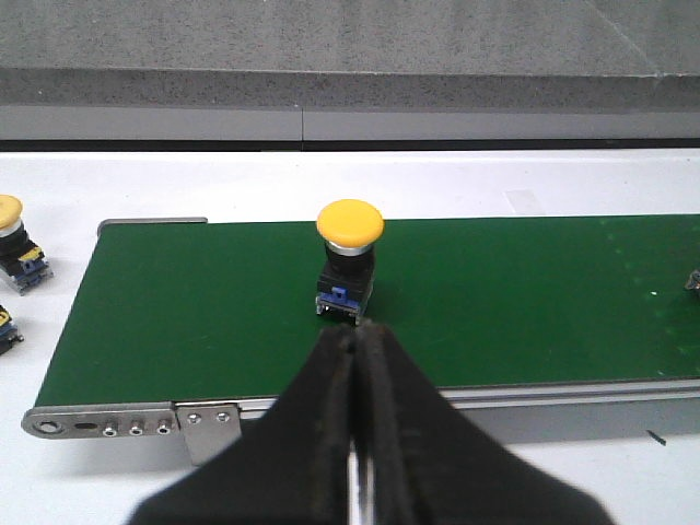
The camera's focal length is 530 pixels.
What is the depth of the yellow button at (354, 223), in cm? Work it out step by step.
Physical size ≈ 3.8 cm
Edge pixels: (316, 223), (383, 223)
Size in pixels = 383 − 316 = 67 px
Distance = focal length × physical size / size in pixels = 530 × 3.8 / 67 = 30.1 cm
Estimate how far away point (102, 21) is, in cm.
59.4
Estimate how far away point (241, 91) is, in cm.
54.3
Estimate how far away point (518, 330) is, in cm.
34.2
